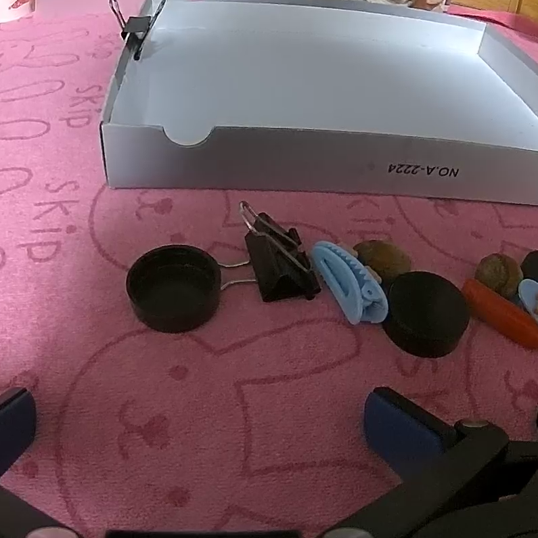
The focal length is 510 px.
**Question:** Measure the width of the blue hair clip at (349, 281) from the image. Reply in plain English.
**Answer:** 1.5 centimeters

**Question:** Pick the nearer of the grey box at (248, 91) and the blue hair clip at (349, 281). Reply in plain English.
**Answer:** It looks like the blue hair clip is nearer.

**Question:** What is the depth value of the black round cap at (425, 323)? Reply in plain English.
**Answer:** The depth is 16.7 centimeters.

